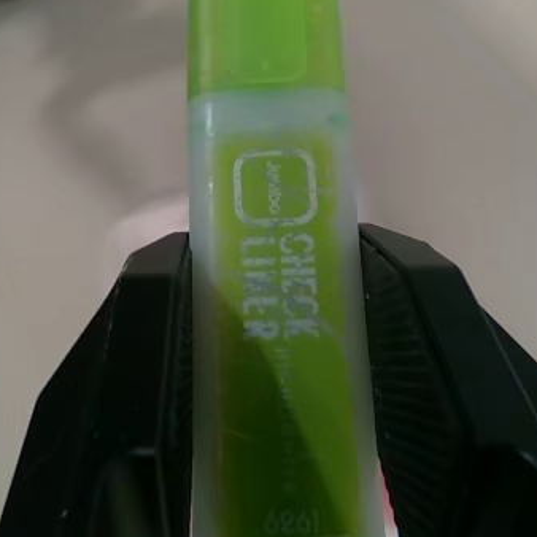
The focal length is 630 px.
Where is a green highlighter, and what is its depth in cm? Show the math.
Pixel: (270, 277)
Edges: (191, 246), (356, 244)
Apparent size = sqrt((356 - 191)^2 + (246 - 244)^2) = 165 px
True size ≈ 2.3 cm
Distance from the camera = focal length * true size / apparent size = 630 * 2.3 / 165 = 8.8 cm
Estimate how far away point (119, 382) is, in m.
0.063
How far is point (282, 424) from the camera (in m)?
0.079
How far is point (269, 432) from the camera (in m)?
0.079
